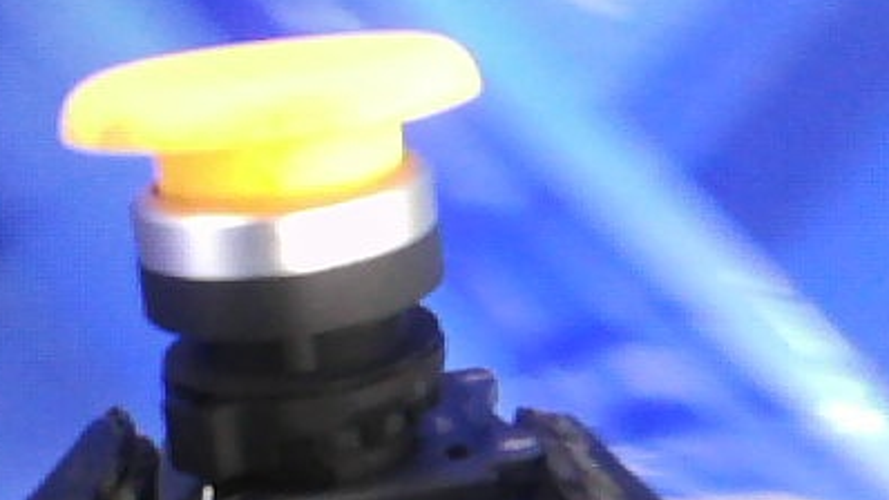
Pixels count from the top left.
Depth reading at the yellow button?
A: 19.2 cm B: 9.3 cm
B
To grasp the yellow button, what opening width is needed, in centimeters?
1.6 cm
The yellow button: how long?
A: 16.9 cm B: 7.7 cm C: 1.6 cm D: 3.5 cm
D
